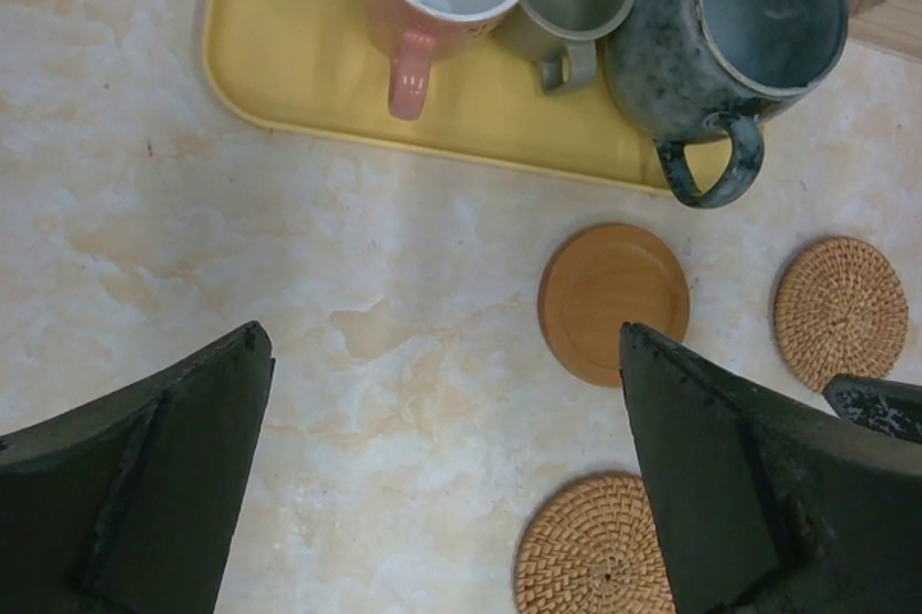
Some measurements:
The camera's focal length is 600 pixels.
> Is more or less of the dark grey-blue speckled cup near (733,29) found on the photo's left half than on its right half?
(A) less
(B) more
(A) less
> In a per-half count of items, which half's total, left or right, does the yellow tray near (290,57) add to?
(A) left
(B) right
(A) left
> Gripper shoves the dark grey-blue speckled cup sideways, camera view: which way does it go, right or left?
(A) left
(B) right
(B) right
